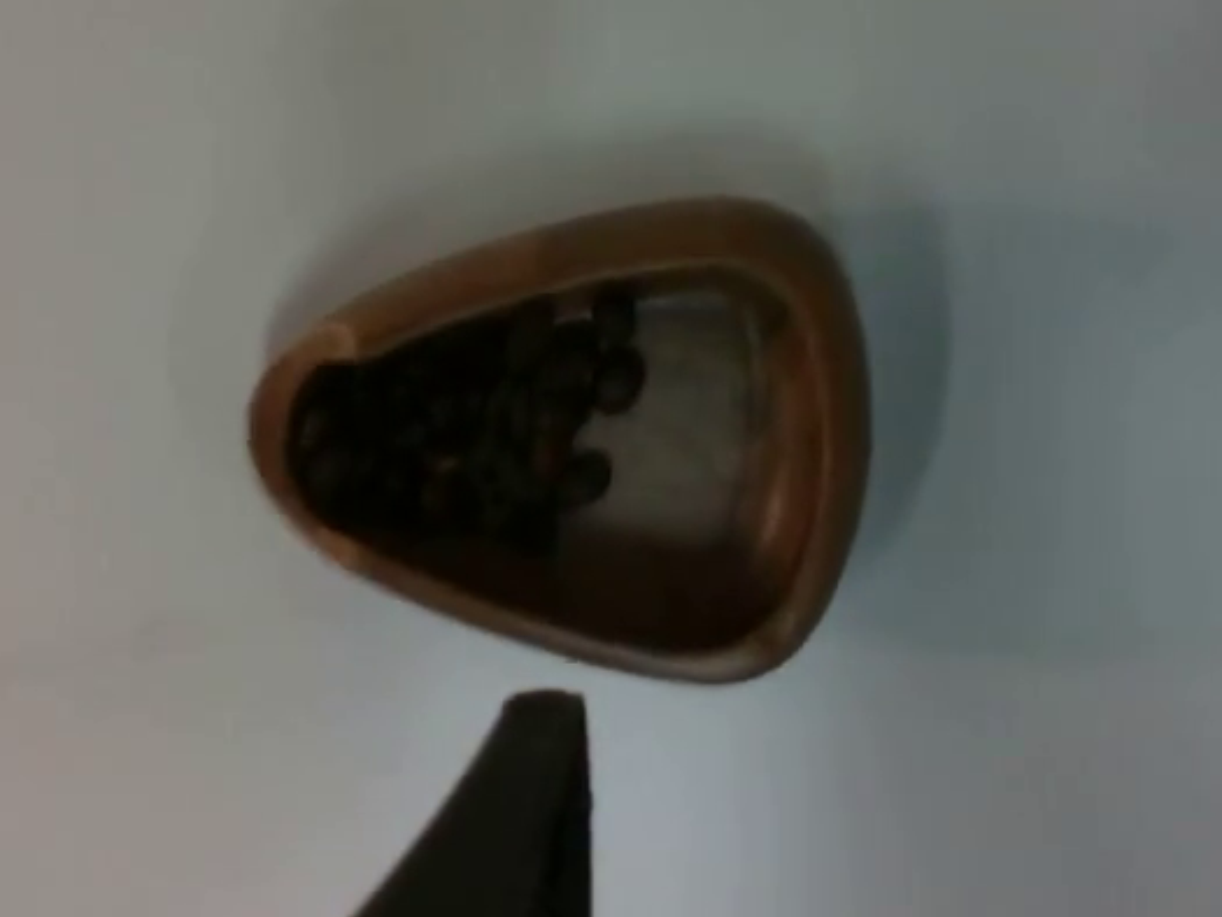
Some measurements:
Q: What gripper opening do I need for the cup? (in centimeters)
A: 6.8 centimeters.
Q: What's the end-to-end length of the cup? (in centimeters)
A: 9.6 centimeters.
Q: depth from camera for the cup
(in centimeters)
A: 22.0 centimeters.
